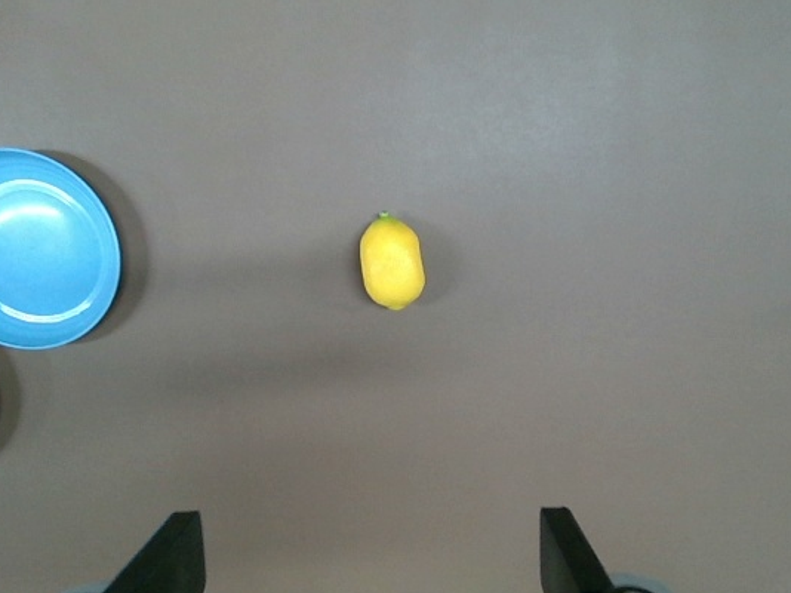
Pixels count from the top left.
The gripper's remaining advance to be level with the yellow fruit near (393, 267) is 36.9 cm.
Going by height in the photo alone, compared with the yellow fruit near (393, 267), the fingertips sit lower.
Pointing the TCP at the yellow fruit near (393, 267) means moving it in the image up.
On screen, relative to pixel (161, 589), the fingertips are higher.
